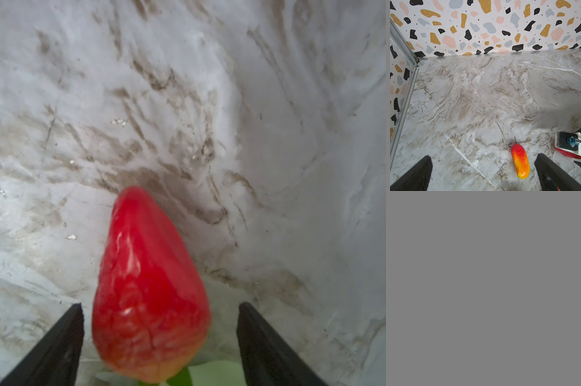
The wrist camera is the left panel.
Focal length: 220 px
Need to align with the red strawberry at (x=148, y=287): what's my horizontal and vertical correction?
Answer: 0.4 centimetres to the left / 1.9 centimetres up
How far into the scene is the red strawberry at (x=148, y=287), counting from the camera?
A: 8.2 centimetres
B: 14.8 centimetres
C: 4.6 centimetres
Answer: A
